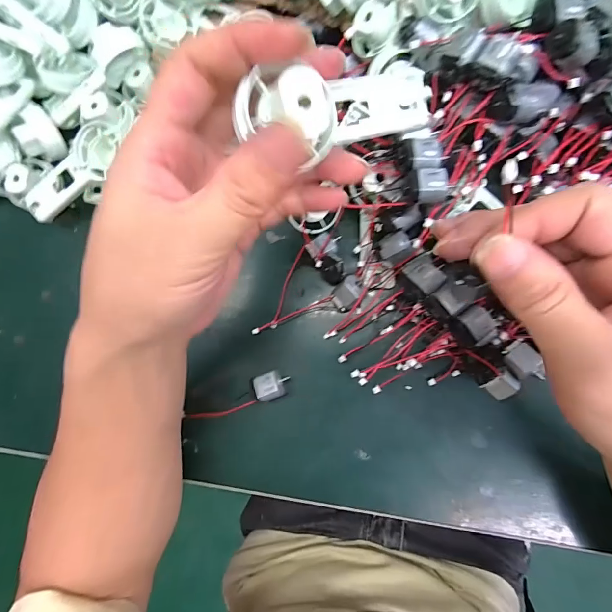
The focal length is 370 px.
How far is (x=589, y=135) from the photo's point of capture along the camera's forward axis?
0.230 metres

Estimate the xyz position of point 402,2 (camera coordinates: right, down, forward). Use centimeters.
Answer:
(6.3, -20.0, 24.0)

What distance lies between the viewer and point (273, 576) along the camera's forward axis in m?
0.379

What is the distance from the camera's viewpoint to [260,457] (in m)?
0.284

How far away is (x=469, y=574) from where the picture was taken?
37.9 centimetres

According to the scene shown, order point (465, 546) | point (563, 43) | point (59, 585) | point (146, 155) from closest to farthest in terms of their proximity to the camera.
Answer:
1. point (146, 155)
2. point (563, 43)
3. point (59, 585)
4. point (465, 546)

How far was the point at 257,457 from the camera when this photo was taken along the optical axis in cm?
28.4

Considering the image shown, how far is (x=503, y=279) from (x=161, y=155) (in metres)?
0.137

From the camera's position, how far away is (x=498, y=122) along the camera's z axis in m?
0.213

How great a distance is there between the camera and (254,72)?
0.132 meters

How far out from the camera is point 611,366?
0.124m

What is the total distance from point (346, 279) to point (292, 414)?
4.48 inches

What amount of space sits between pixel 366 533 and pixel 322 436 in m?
0.168

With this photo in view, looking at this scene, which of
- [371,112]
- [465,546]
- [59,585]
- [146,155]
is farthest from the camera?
[465,546]

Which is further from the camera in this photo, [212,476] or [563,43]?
[212,476]

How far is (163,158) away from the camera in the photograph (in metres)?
0.135

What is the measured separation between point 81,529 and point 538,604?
492 mm

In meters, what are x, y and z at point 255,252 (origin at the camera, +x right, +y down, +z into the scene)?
(-0.040, -0.043, 0.288)

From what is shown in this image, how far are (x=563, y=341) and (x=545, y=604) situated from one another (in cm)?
46.3

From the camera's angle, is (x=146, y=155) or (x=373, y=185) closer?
(x=146, y=155)

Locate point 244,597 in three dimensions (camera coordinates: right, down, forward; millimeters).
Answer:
(-64, 297, 381)

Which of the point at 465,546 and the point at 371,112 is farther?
the point at 465,546

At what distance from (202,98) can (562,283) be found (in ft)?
0.490
